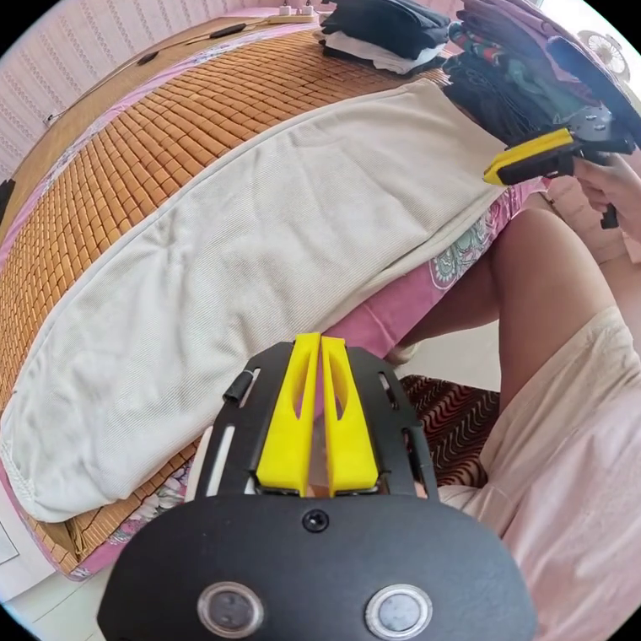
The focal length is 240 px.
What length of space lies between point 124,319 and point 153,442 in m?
0.17

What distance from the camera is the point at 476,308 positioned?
48.3 cm

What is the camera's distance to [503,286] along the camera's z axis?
0.35 meters

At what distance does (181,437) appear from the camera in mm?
228

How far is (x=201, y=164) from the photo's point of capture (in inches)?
13.99

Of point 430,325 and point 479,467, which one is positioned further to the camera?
point 430,325

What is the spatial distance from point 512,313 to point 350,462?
395 millimetres

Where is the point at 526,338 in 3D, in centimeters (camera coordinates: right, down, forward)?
(29.9, 2.2, 26.4)

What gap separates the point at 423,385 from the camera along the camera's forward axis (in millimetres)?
617

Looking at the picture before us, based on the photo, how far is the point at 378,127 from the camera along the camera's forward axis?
0.33 metres

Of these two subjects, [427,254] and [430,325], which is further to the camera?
[430,325]

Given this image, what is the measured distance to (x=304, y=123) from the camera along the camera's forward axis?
314 millimetres

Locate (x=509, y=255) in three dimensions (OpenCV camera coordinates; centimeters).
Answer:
(34.4, -12.5, 34.3)

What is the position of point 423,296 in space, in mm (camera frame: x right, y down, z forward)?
(150, -36, 326)

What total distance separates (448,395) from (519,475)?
0.31 m

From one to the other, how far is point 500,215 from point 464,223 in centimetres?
15.4

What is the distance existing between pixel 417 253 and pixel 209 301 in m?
0.27

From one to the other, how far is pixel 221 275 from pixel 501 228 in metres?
0.50

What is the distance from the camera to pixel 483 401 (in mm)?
357

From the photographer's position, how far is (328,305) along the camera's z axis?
26.0 cm
